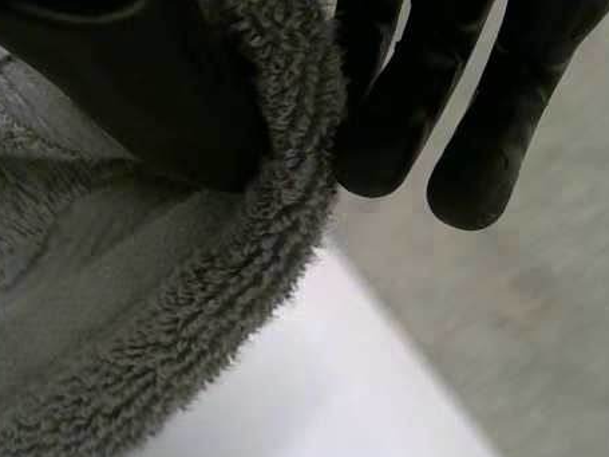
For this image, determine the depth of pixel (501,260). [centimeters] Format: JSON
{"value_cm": 57.0}
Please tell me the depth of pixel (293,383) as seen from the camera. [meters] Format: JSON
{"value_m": 0.449}
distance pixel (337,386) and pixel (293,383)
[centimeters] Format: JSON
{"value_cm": 5.8}
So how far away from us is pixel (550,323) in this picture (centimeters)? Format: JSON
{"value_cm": 55.4}
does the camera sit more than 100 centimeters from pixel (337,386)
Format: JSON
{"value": false}
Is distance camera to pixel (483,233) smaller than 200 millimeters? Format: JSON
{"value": false}
